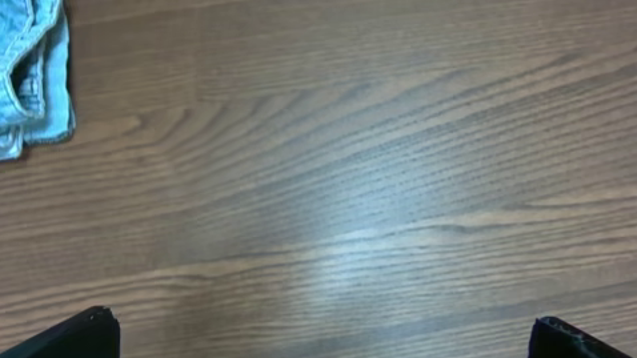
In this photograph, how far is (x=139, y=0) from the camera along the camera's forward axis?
36.7cm

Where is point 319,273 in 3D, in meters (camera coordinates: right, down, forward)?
(0.001, 0.071, 0.324)

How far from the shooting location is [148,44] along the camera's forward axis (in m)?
0.359

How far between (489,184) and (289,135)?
164 mm

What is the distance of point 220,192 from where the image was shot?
1.099 ft

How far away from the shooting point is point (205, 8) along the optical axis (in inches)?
14.47

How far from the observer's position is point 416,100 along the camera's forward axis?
35.5cm

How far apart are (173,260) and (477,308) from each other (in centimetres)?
23.0

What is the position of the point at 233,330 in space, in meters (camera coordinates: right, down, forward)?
(-0.061, 0.110, 0.315)

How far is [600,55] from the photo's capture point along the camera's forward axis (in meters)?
0.368

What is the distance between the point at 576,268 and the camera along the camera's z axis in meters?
0.330

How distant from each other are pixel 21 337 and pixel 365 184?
0.273 m

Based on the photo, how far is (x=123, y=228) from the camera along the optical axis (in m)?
0.328

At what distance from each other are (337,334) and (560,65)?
290 mm

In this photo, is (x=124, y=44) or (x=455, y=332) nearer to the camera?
(x=455, y=332)

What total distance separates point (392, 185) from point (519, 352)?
0.508 ft

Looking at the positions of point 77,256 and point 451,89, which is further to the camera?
point 451,89

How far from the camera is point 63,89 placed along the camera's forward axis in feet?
1.085

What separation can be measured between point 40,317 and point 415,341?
0.893 ft

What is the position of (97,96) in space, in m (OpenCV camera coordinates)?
(-0.177, -0.066, 0.349)

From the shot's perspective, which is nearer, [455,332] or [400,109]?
[455,332]
